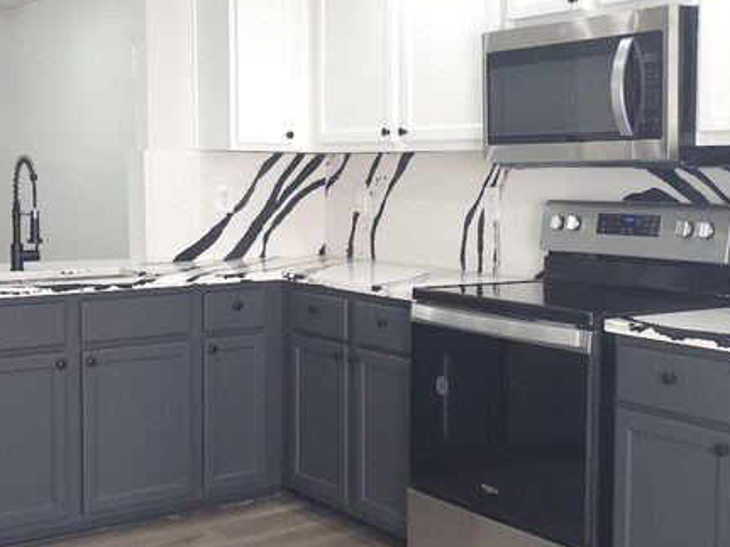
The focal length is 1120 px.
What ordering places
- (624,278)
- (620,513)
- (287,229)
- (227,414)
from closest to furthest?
(620,513)
(624,278)
(227,414)
(287,229)

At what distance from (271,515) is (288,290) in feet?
2.66

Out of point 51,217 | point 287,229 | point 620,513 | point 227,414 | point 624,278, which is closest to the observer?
point 620,513

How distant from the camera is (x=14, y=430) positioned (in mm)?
3524

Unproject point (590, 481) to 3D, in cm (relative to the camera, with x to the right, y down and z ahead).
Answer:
(56, 52, 280)

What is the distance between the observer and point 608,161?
122 inches

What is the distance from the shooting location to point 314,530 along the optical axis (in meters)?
3.84

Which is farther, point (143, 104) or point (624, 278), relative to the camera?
point (143, 104)

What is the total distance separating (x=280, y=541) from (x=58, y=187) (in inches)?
175

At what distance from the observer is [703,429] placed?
2601mm

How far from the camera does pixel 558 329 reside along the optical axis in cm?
286

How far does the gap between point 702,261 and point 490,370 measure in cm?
66

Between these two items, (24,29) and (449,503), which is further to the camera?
(24,29)

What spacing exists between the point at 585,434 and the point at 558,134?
0.92 m

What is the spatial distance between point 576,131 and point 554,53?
0.24 meters

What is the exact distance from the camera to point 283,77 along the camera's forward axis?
4320 mm

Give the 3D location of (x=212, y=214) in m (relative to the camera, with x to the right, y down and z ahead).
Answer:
(-0.62, -0.24, 4.49)

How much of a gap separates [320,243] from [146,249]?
82 centimetres

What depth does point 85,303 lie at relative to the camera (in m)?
3.63

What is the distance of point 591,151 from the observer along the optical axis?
10.3 ft

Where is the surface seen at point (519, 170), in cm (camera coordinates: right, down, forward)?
(53, -35, 384)

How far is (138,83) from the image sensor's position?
434 cm
